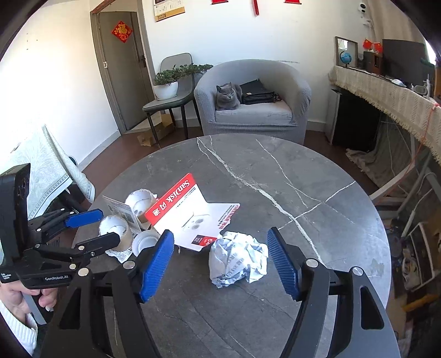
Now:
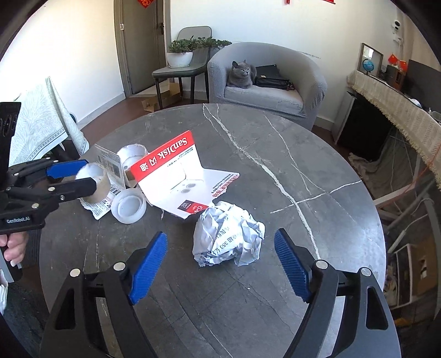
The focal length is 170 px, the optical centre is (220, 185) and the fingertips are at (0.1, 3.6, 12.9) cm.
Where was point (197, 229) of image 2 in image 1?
[211, 258]
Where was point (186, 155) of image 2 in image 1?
[191, 195]
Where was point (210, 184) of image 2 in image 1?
[215, 218]
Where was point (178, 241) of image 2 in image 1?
[197, 270]
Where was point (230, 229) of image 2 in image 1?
[238, 254]
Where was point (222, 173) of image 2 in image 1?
[224, 206]
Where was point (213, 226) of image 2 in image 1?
[223, 253]
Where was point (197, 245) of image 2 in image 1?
[212, 271]
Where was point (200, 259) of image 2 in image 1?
[217, 282]
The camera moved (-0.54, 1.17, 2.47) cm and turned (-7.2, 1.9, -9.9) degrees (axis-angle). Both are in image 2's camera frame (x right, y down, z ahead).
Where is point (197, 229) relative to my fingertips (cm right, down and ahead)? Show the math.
Match in image 1: (211, 258)
Lens distortion: small
Without the rotation = (211, 258) rotated by (7.2, -1.9, 9.9) degrees = (196, 231)
Parallax in y = 231 - 229 = 2 px, too small to triangulate
Depth by eye ≈ 13.0 cm
Right of the camera = (x - centre x) * depth / focal length = (197 - 220) * 13.0 / 170 = -1.8 cm
Down from the camera = (y - centre y) * depth / focal length = (229 - 185) * 13.0 / 170 = 3.4 cm
Offset = (right, down, depth) - fingertips = (-1.8, 3.4, 13.0) - (0.1, 3.6, 12.9) = (-1.9, -0.2, 0.1) cm
Between the fingers? yes
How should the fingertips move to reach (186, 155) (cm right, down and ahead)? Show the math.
Match in image 1: (191, 195)
Lens distortion: small
Without the rotation = (191, 195) rotated by (7.2, -1.9, 9.9) degrees = (186, 168)
Parallax in y = 168 - 155 = 13 px
Pixels from centre = 168 - 185 = -17 px
Depth = (focal length * move down - pixels from centre * move ahead) / parallax = (170 * 1.17 - (-17) * 2.47) / 13 = (198.9 - (-41.99)) / 13 = 240.89 / 13 = 18.5 cm
Right of the camera = (x - centre x) * depth / focal length = (186 - 220) * 18.5 / 170 = -3.7 cm
Down from the camera = (y - centre y) * depth / focal length = (155 - 185) * 18.5 / 170 = -3.3 cm
Offset = (right, down, depth) - fingertips = (-3.7, -3.3, 18.5) - (0.1, 3.6, 12.9) = (-3.8, -6.9, 5.6) cm
Between the fingers? no
